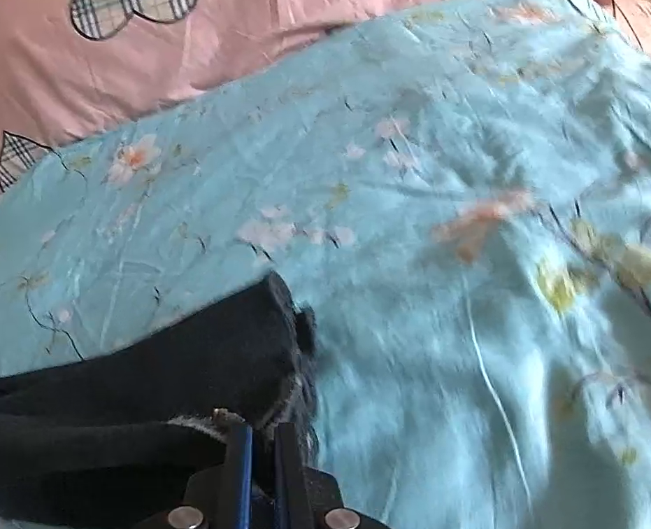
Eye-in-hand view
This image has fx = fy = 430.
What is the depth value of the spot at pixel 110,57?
579 mm
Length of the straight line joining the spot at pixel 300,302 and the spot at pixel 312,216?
78 mm
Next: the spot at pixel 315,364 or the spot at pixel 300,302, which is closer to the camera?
the spot at pixel 315,364
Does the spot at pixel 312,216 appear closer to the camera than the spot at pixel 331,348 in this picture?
no
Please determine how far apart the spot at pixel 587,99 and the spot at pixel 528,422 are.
253 mm
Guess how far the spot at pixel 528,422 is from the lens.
131 mm
